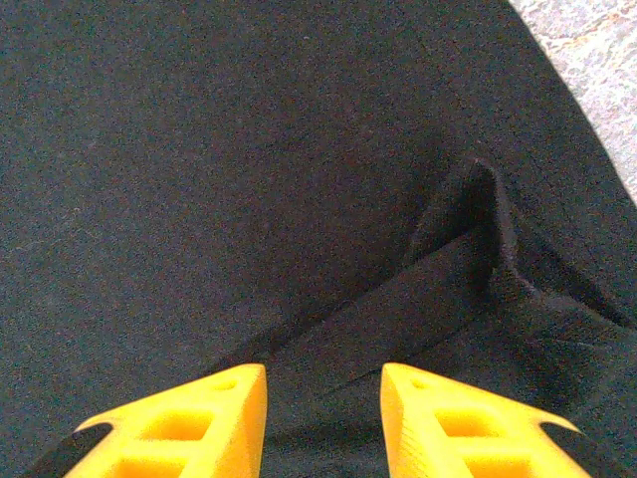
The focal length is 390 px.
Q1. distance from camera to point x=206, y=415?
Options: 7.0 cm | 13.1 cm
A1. 7.0 cm

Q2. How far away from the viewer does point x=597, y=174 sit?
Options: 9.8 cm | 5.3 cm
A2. 9.8 cm

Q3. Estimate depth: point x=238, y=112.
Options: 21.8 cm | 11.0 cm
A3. 11.0 cm

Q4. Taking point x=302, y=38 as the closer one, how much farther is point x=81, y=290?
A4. 2.2 cm

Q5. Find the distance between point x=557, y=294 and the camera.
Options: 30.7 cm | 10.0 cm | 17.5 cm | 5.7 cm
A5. 10.0 cm

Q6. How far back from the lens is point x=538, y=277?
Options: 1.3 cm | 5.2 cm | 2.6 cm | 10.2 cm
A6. 10.2 cm

